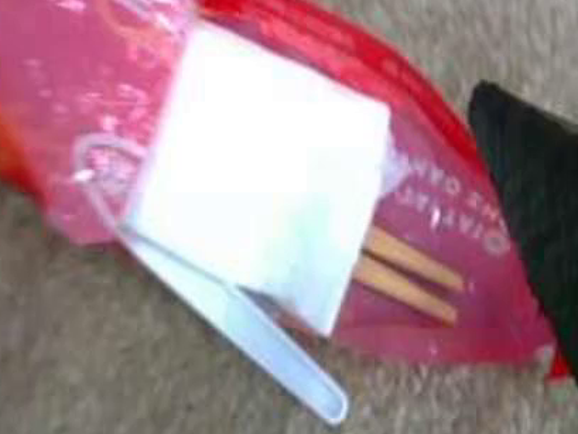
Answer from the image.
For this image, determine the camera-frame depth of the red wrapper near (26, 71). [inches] About 5.7in from the camera.
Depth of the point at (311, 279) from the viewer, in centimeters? Maybe 16.6cm.
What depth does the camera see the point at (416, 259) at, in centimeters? 17.5cm or so.
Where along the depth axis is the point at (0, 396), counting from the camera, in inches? Its depth is about 5.8in.
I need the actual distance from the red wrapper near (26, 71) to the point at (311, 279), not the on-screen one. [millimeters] About 74mm.
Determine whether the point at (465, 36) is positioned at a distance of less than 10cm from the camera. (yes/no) no
